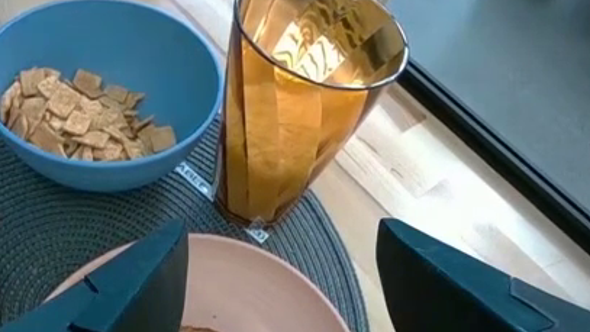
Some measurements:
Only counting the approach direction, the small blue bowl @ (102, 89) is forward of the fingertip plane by 10.6 inches.
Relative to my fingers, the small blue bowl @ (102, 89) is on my left.
